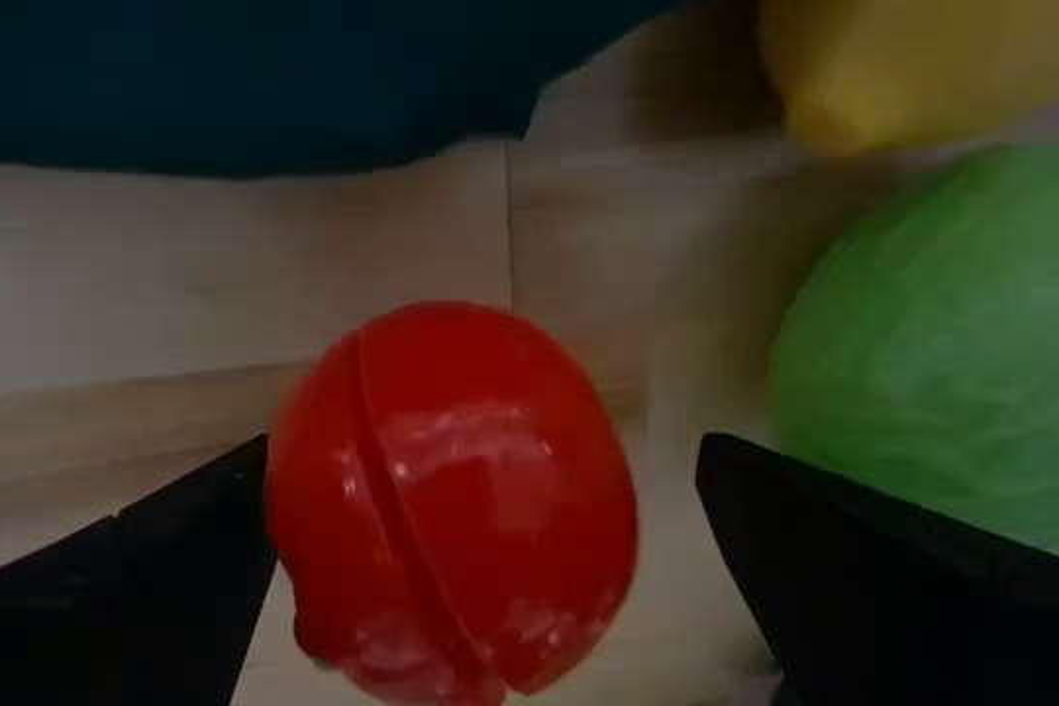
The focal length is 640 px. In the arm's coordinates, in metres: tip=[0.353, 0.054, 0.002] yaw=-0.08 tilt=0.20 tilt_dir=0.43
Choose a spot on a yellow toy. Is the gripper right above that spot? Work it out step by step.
Yellow toy: at (899, 71)
Going straight down, the gripper lands at: (498, 469)
Gap right in the picture ≈ 0.039 m
Gap up in the picture ≈ 0.060 m
Picture right, in the arm's axes = (cos(yaw), sin(yaw)) = (cos(-0.08), sin(-0.08)) = (0.997, -0.080)
Picture up, in the arm's axes = (-sin(yaw), cos(yaw)) = (0.080, 0.997)
Move = gap right × picture right + gap up × picture up = 0.039 × (0.997, -0.080) + 0.060 × (0.080, 0.997) = (0.044, 0.057) m
Target = tip + move = (0.353, 0.054) + (0.044, 0.057) = (0.397, 0.111) m
Distance to move = √(0.044² + 0.057²) = 0.072 m
Lined up (within 0.02 m)? 0.072 ≥ 0.02, so no
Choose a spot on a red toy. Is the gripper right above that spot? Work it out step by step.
Red toy: at (450, 499)
Going straight down, the gripper lands at: (498, 469)
Gap right in the picture ≈ -0.015 m
Gap up in the picture ≈ 0.014 m (measured parallel to the ground, though from here the point appears below the landing spot)
Picture right, in the arm's axes = (cos(yaw), sin(yaw)) = (cos(-0.08), sin(-0.08)) = (0.997, -0.080)
Picture up, in the arm's axes = (-sin(yaw), cos(yaw)) = (0.080, 0.997)
Move = gap right × picture right + gap up × picture up = -0.015 × (0.997, -0.080) + 0.014 × (0.080, 0.997) = (-0.014, 0.015) m
Target = tip + move = (0.353, 0.054) + (-0.014, 0.015) = (0.339, 0.069) m
Distance to move = √((-0.014)² + 0.015²) = 0.021 m
Lined up (within 0.02 m)? 0.021 ≥ 0.02, so no
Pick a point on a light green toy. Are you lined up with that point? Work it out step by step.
Light green toy: at (916, 361)
Going straight down, the gripper lands at: (498, 469)
Gap right in the picture ≈ 0.046 m
Gap up in the picture ≈ 0.026 m
Picture right, in the arm's axes = (cos(yaw), sin(yaw)) = (cos(-0.08), sin(-0.08)) = (0.997, -0.080)
Picture up, in the arm's axes = (-sin(yaw), cos(yaw)) = (0.080, 0.997)
Move = gap right × picture right + gap up × picture up = 0.046 × (0.997, -0.080) + 0.026 × (0.080, 0.997) = (0.048, 0.022) m
Target = tip + move = (0.353, 0.054) + (0.048, 0.022) = (0.401, 0.076) m
Distance to move = √(0.048² + 0.022²) = 0.053 m
Lined up (within 0.02 m)? 0.053 ≥ 0.02, so no
